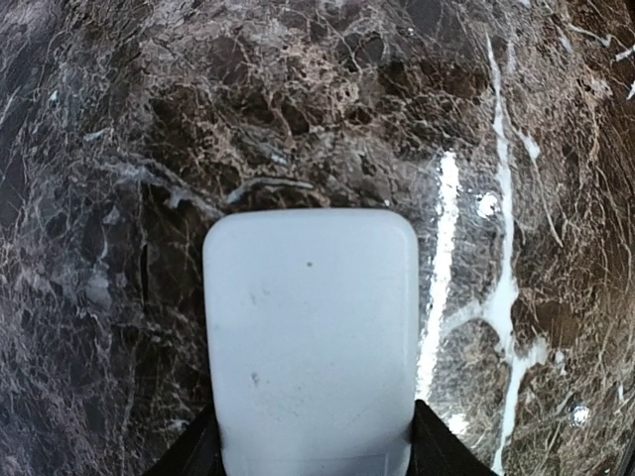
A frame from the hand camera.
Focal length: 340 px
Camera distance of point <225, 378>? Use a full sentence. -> The distance from the camera to point <225, 378> is 79 mm.
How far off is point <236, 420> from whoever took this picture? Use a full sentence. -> Measured from the camera, point <236, 420> is 78 mm away.
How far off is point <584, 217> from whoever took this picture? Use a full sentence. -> Relative to the camera, point <584, 217> sits at a depth of 102 mm.
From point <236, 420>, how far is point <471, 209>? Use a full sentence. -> The straight-line distance between point <236, 420> and point <471, 209> is 93 mm.
